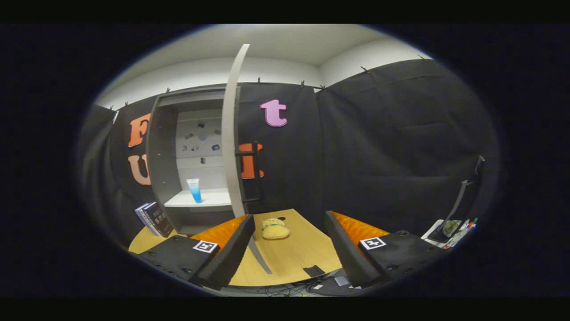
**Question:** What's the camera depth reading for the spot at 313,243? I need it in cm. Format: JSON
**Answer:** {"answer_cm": 58.0}

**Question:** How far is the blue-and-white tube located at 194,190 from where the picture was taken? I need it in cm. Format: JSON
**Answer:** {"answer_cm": 52.9}

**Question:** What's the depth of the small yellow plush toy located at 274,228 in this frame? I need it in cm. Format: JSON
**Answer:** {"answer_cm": 67.6}

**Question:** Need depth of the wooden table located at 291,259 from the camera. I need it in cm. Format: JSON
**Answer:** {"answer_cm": 47.5}

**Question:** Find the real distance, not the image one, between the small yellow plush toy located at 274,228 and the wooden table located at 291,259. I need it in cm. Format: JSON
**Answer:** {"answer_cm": 22.8}

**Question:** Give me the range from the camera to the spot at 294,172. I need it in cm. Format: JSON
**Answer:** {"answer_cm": 121.0}

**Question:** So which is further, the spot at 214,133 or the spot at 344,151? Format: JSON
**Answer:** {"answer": "spot at 344,151"}

